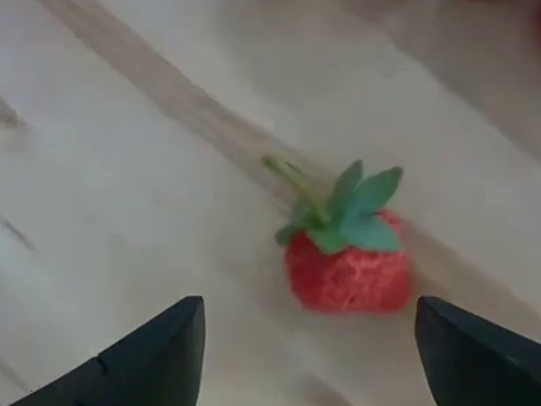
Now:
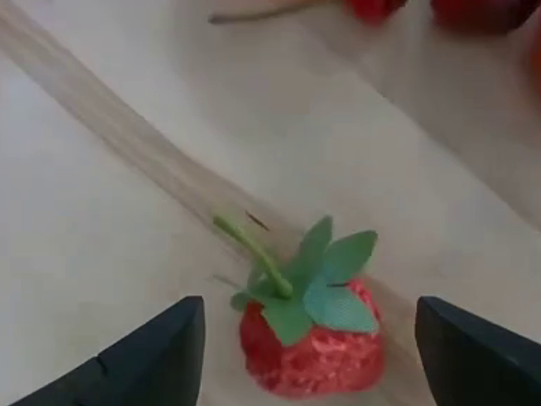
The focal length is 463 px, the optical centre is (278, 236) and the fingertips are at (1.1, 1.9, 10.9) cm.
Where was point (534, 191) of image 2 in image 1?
out of view
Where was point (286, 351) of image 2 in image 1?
[326, 268]
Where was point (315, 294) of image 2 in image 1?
[350, 223]
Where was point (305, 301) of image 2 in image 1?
[342, 228]
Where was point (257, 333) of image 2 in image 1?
[300, 257]
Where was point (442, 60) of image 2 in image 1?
[459, 17]
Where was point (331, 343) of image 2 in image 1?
[365, 261]
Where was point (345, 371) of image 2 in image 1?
[377, 286]
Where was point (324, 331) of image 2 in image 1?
[359, 251]
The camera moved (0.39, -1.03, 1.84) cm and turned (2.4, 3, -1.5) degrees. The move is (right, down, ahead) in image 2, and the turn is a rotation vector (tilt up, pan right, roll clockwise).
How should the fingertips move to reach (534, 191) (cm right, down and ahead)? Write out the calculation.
Match in image 1: out of view, so can't triangulate
Depth by eye ~ 11.3 cm
Right of the camera = (x - centre x) * depth / focal length = (534 - 278) * 11.3 / 463 = 6.2 cm
Down from the camera = (y - centre y) * depth / focal length = (191 - 236) * 11.3 / 463 = -1.1 cm
Offset = (right, down, depth) - fingertips = (6.2, -1.1, 11.3) - (1.1, 1.9, 10.9) = (5.1, -3.0, 0.4) cm
If I closed now, would that point be between the fingertips? no
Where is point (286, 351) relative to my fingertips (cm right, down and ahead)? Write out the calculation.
Match in image 1: (326, 268)
Lens distortion: small
With the camera's turn undone = (326, 268) rotated by (-2.4, -3, 1.5) degrees = (301, 288)
Disparity in y = 288 - 351 = -63 px
Pixels from centre = 288 - 236 = 52 px
Depth = (focal length * move down - pixels from centre * move ahead) / disparity = (463 * (-1.03) - 52 * 1.84) / (-63) = (-476.89 - 95.68) / (-63) = -572.57 / (-63) = 9.1 cm
Right of the camera = (x - centre x) * depth / focal length = (286 - 278) * 9.1 / 463 = 0.2 cm
Down from the camera = (y - centre y) * depth / focal length = (351 - 236) * 9.1 / 463 = 2.3 cm
Offset = (right, down, depth) - fingertips = (0.2, 2.3, 9.1) - (1.1, 1.9, 10.9) = (-0.9, 0.4, -1.8) cm
If I closed now, would that point be between the fingertips? yes
